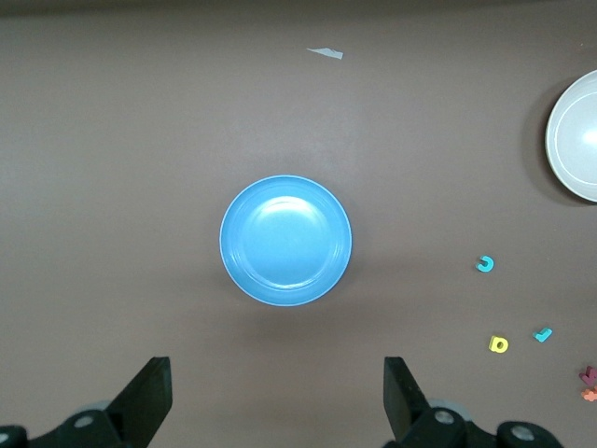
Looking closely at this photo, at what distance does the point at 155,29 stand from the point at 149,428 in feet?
1.906

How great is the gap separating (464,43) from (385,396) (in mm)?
565

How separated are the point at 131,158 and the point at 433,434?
575 mm

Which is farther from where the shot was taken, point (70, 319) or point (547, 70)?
point (70, 319)

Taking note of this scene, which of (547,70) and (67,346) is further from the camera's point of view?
(67,346)

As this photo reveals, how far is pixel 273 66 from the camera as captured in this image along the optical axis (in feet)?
1.788

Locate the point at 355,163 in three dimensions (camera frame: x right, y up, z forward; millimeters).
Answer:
(84, 99, 556)

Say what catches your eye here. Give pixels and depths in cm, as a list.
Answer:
- blue plate (284, 240): 56.0 cm

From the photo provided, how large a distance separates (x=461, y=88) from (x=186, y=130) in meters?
0.424

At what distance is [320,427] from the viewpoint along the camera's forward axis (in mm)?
590

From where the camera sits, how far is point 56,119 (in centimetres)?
55.5

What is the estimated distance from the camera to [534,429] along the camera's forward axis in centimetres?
9.5

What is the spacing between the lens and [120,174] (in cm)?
56.1

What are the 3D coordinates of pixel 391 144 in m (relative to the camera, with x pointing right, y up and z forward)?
(0.138, 0.128, 0.553)

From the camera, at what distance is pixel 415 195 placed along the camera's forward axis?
55.8cm

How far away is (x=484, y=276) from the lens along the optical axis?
567mm

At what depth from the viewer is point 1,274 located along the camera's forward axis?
576 mm
